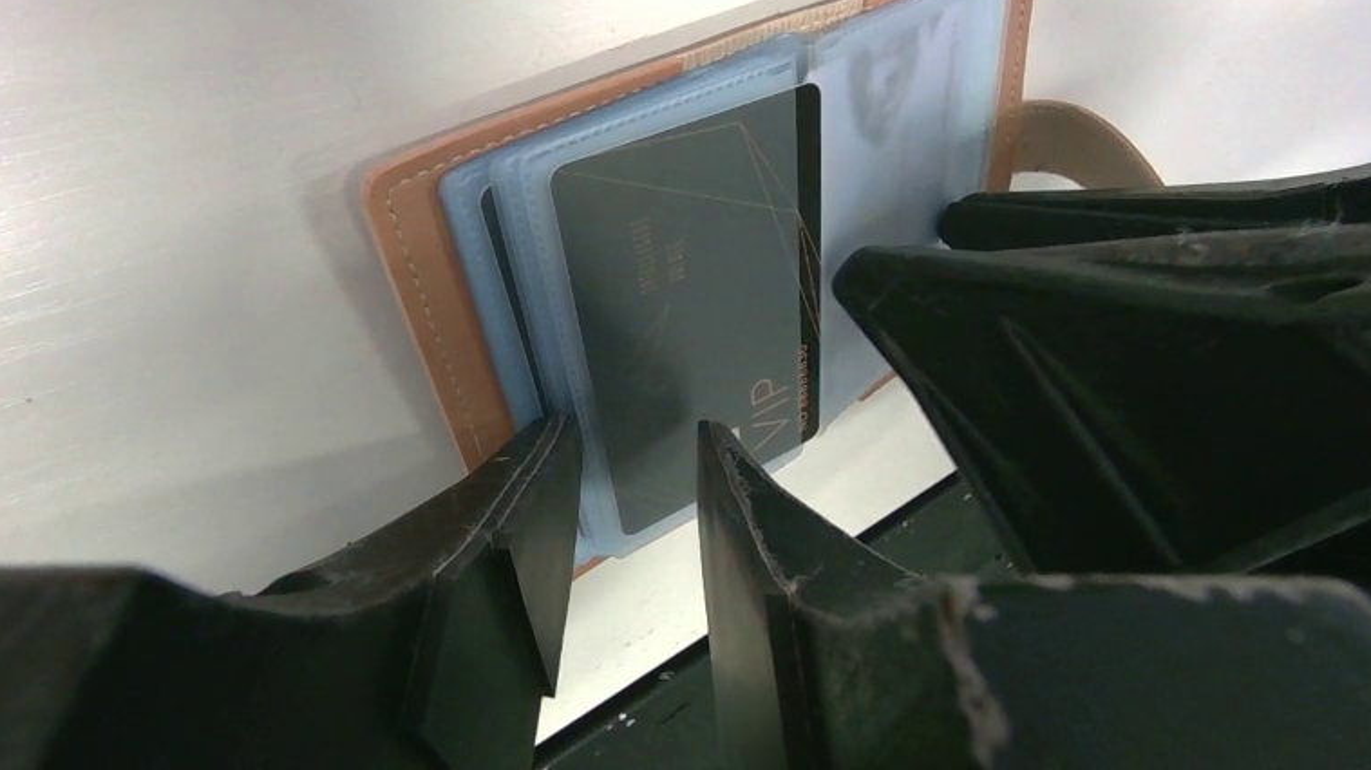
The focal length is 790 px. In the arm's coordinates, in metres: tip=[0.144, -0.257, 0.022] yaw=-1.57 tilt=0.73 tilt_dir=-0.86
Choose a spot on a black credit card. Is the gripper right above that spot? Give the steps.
Black credit card: pixel (688, 208)
Going straight down, the gripper lands at: (621, 422)
Error right in the picture ≈ 0.013 m
Error up in the picture ≈ 0.041 m
Picture right, in the arm's axes = (cos(yaw), sin(yaw)) = (cos(-1.57), sin(-1.57)) = (0.001, -1.000)
Picture up, in the arm's axes = (-sin(yaw), cos(yaw)) = (1.000, 0.001)
Move = error right · picture right + error up · picture up = 0.013 · (0.001, -1.000) + 0.041 · (1.000, 0.001) = (0.041, -0.013) m
New position = tip + move = (0.144, -0.257) + (0.041, -0.013) = (0.185, -0.270) m
Distance to move = √(0.041² + (-0.013)²) = 0.043 m
Lined up (within 0.02 m)? 0.043 ≥ 0.02, so no
